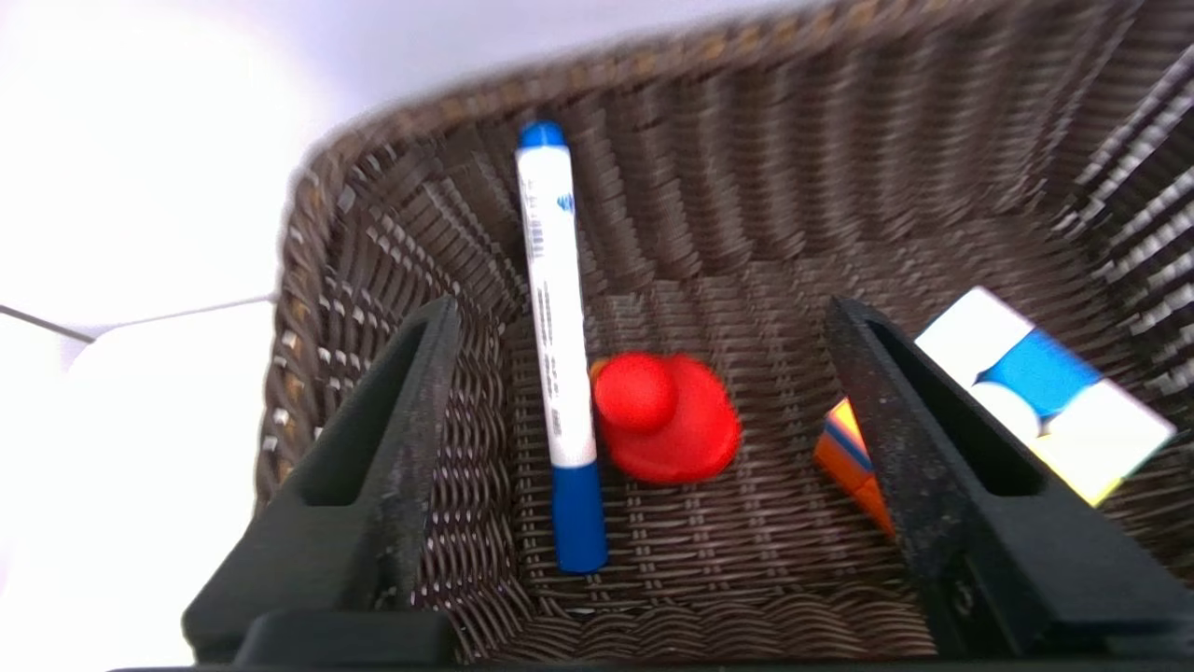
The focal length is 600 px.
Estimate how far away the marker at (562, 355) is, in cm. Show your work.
Physical span: about 14.7 cm
Edge pixels: (539, 122), (585, 572)
Span in the image = sqrt((585 - 539)^2 + (572 - 122)^2) = 452 px
Depth = focal length * physical span / span in the image = 600 * 14.7 / 452 = 19.5 cm
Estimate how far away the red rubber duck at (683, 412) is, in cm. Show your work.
Physical span: about 4.6 cm
Edge pixels: (600, 429), (730, 403)
Span in the image = sqrt((730 - 600)^2 + (429 - 403)^2) = 133 px
Depth = focal length * physical span / span in the image = 600 * 4.6 / 133 = 20.8 cm
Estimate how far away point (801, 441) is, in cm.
22.1
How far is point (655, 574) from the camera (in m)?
0.215
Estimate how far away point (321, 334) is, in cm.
17.8
